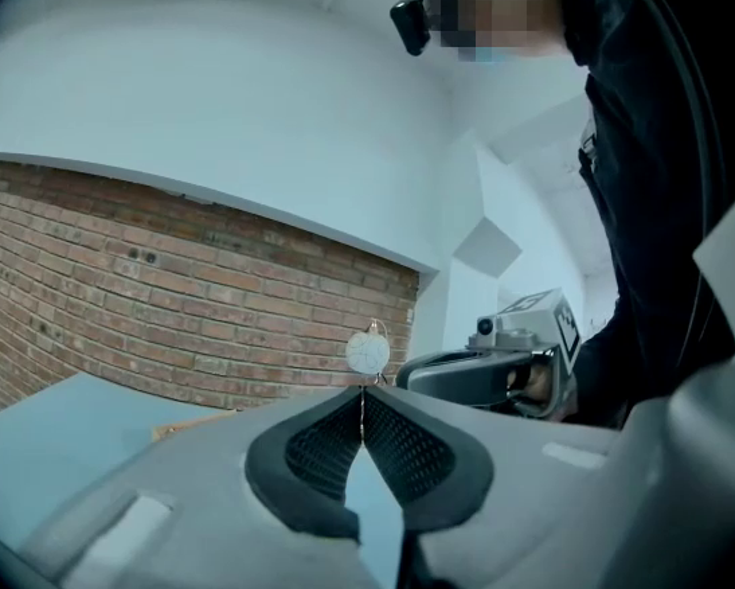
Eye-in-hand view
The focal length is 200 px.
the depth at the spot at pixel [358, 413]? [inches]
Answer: approx. 3.9 in
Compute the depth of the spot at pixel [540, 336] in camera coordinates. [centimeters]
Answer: approx. 13.9 cm
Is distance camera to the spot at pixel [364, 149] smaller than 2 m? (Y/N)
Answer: Y
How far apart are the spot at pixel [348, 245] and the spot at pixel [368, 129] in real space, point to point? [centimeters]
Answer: approx. 52.1 cm
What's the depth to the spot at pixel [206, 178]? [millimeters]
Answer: approx. 445 mm
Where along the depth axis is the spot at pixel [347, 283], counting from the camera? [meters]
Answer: approx. 0.801 m
